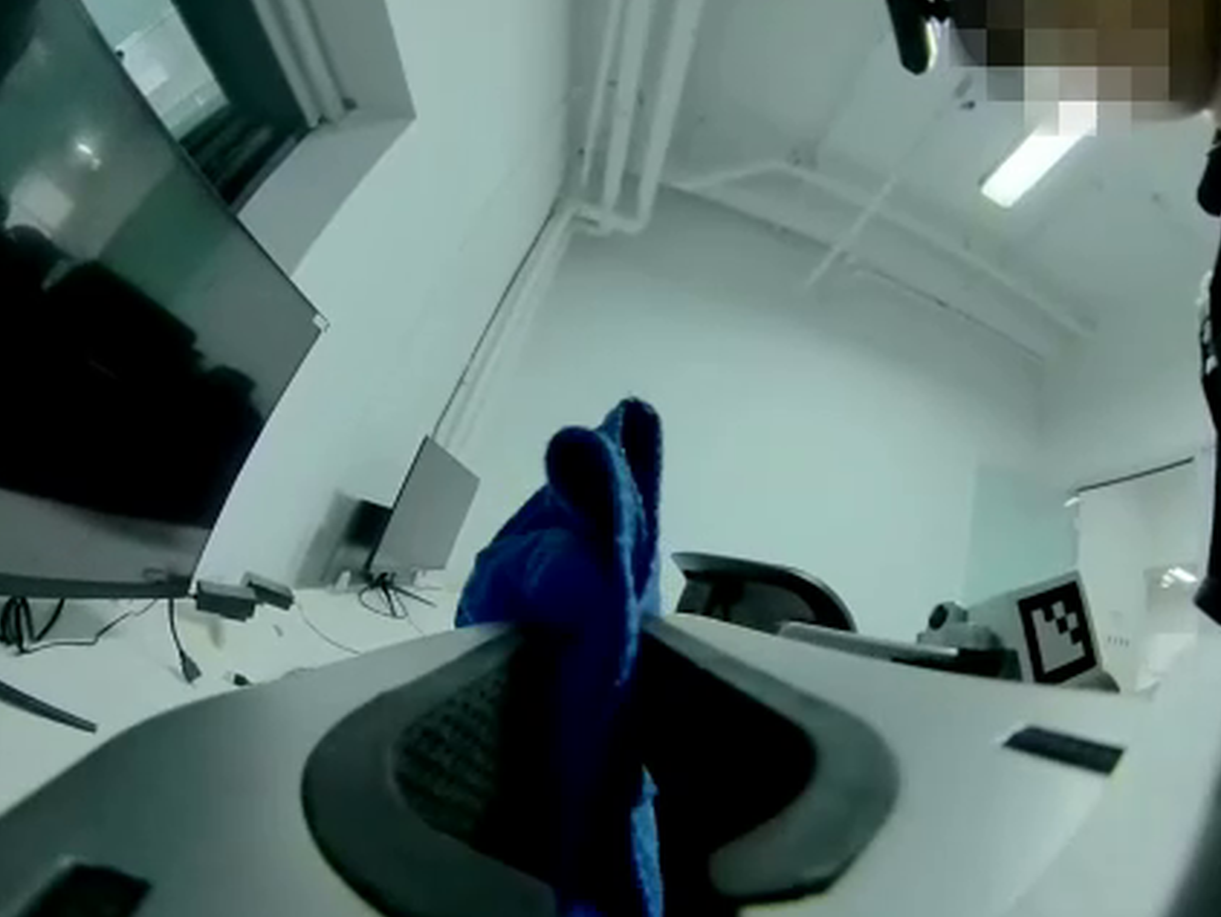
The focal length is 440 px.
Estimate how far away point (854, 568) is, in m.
2.031
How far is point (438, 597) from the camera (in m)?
1.468
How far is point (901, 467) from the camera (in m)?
2.207
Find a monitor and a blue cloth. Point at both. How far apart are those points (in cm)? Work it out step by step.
Monitor: at (438, 490), depth ≈ 121.4 cm
Blue cloth: at (574, 565), depth ≈ 8.9 cm
Gap across the image ≈ 46.9 cm
Depth gap = 121.4 - 8.9 = 112.5 cm
Total distance = sqrt(gap across the image^2 + depth gap^2) = sqrt(46.9^2 + 112.5^2) = 121.9 cm
